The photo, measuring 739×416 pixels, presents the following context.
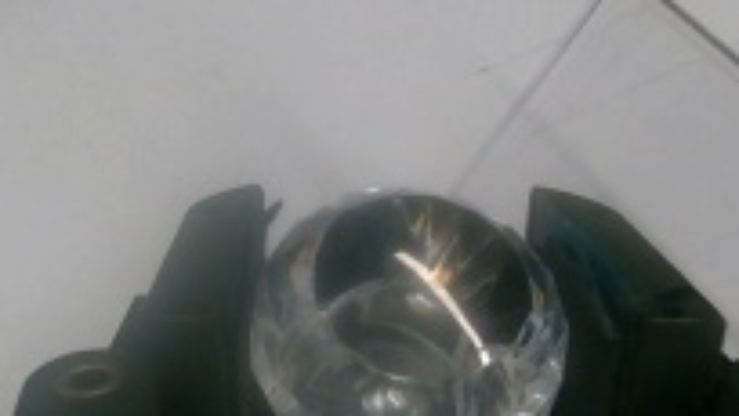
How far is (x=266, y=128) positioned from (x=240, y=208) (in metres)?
0.142

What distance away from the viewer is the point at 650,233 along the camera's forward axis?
23.9cm

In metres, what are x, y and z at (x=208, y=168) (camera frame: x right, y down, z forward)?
(-0.047, -0.011, 0.226)

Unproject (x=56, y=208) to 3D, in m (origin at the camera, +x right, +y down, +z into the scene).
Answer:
(-0.085, 0.000, 0.209)

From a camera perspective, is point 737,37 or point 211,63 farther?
point 737,37

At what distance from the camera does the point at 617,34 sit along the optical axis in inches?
11.56

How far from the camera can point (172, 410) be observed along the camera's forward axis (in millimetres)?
76

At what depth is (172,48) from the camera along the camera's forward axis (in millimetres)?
252

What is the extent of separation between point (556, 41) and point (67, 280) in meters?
0.185

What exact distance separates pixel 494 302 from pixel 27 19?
0.215 meters

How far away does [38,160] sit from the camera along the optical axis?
21.7 centimetres

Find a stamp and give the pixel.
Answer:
[407, 330]

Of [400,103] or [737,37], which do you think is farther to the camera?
[737,37]

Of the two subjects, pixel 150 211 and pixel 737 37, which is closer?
pixel 150 211

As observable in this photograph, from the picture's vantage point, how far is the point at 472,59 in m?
0.273

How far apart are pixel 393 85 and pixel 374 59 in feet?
0.042

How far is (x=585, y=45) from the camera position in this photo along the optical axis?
0.941 ft

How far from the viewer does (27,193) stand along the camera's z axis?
0.690 feet
